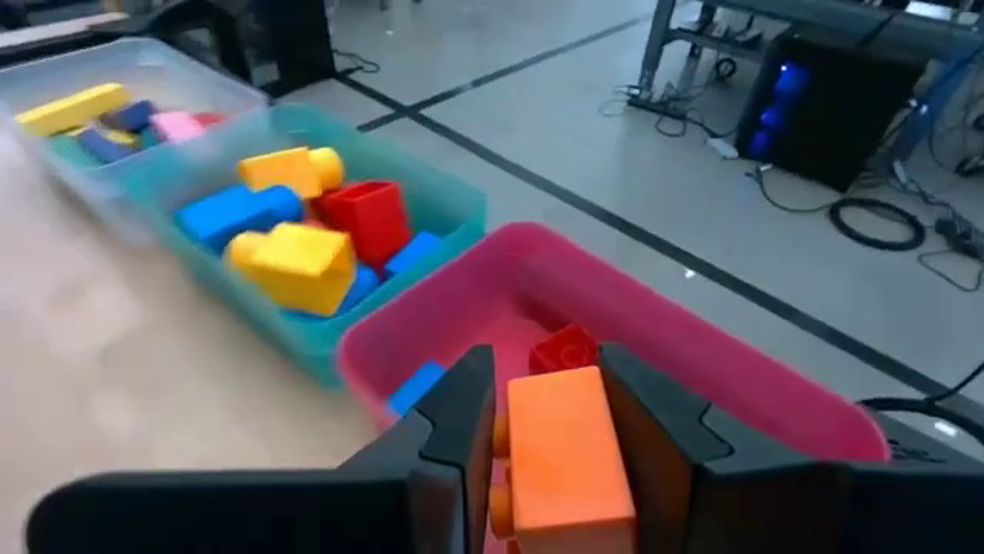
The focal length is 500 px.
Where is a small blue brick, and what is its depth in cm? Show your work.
Pixel: (128, 120)
Edges: (110, 126), (154, 110)
Size in pixels = sqrt((154 - 110)**2 + (126 - 110)**2) = 47 px
Actual size ~ 3.5 cm
Depth = focal length * actual size / size in pixels = 500 * 3.5 / 47 = 37.2 cm
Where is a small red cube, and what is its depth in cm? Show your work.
Pixel: (569, 351)
Edges: (530, 352), (597, 343)
Size in pixels = sqrt((597 - 530)**2 + (352 - 343)**2) = 68 px
Actual size ~ 3.5 cm
Depth = focal length * actual size / size in pixels = 500 * 3.5 / 68 = 25.7 cm
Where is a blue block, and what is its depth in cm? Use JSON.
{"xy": [425, 371], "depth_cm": 22.8}
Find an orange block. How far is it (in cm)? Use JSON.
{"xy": [569, 513], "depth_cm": 7.5}
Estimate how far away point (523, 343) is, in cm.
27.7
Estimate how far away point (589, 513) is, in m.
0.074
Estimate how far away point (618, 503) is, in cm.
7.5
